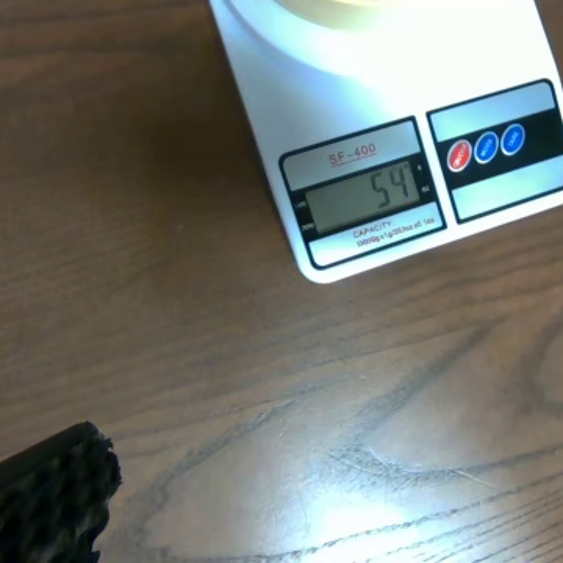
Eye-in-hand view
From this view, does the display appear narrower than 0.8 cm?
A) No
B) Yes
A
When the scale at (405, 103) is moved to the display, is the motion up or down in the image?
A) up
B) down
B
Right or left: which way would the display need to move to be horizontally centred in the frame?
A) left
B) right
A
